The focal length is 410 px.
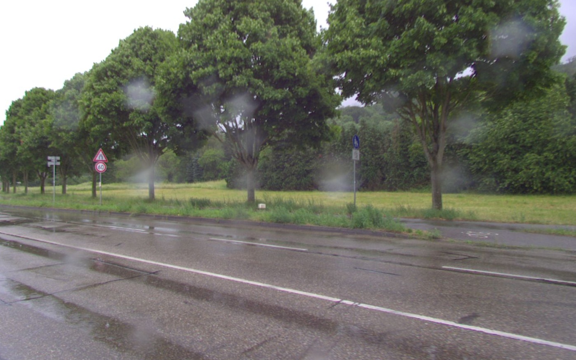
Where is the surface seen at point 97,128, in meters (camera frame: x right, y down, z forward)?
(-11.92, -3.17, 24.64)

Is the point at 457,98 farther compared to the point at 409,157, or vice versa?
the point at 409,157

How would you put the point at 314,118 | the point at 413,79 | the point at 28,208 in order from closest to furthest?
the point at 413,79
the point at 314,118
the point at 28,208

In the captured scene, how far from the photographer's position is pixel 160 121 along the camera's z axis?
965 inches

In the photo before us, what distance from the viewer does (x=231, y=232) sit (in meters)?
12.6

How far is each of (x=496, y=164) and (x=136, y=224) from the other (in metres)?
35.2

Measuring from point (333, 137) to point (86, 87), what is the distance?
1696cm

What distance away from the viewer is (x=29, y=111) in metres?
45.0

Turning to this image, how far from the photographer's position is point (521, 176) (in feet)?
127

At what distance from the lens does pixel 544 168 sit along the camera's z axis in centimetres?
3762

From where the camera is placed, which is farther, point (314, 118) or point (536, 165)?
point (536, 165)

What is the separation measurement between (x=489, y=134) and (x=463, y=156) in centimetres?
322

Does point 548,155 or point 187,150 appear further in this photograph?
point 548,155

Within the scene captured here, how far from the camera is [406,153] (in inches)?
1932

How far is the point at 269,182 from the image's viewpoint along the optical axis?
59.1 m

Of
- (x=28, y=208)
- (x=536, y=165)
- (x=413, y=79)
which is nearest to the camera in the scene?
(x=413, y=79)

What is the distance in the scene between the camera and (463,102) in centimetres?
1593

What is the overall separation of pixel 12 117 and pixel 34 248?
154 ft

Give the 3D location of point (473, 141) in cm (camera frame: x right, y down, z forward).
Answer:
(1743, -359, 4121)

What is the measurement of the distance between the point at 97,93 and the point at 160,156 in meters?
6.24

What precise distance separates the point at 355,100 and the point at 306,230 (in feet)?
25.3

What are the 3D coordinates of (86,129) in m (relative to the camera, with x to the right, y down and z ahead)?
(-15.68, -3.82, 30.49)

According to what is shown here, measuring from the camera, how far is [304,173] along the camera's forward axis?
184 ft
